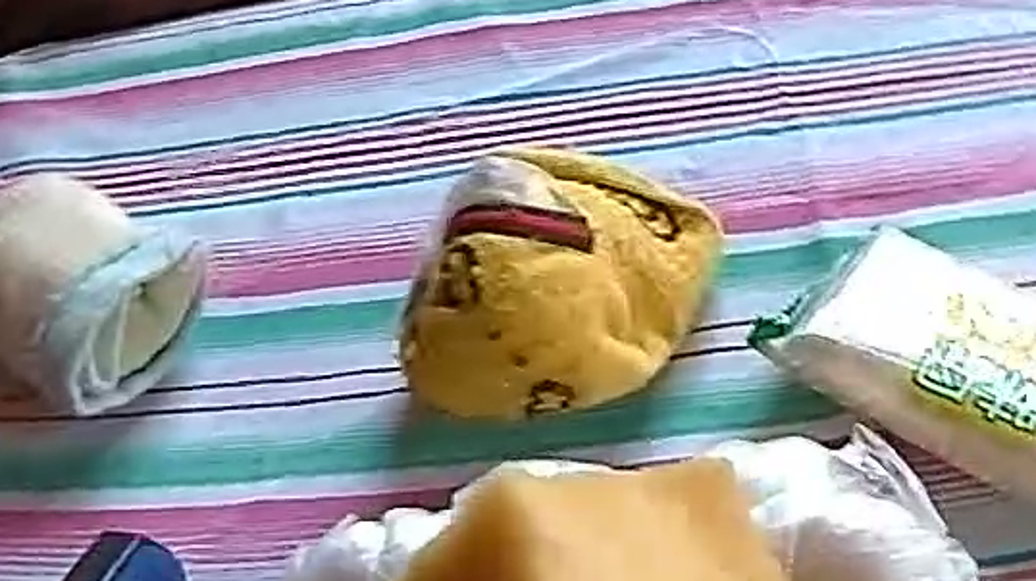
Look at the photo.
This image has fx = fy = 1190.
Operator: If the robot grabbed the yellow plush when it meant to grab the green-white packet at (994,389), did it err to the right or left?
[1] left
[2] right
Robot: 1
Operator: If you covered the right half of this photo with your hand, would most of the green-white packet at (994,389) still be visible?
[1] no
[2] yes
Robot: 1
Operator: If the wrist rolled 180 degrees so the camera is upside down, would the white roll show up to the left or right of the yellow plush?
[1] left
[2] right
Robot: 2
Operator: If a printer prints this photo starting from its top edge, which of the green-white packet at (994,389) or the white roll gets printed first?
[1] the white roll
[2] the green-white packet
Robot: 1
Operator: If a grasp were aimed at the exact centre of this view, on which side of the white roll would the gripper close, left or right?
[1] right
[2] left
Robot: 1
